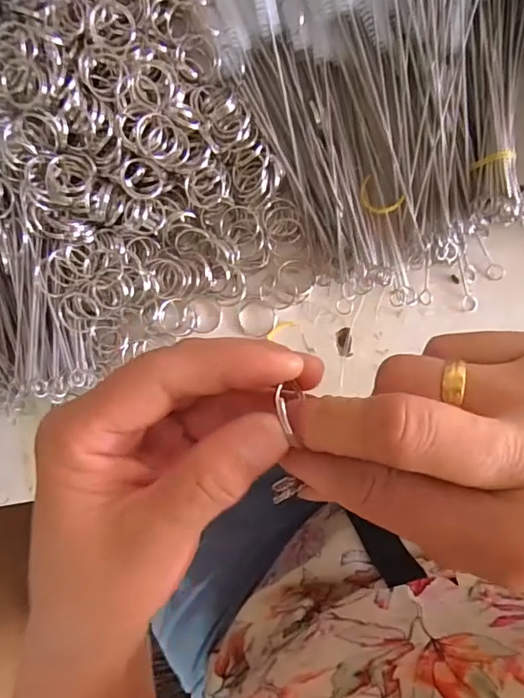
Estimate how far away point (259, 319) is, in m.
0.307
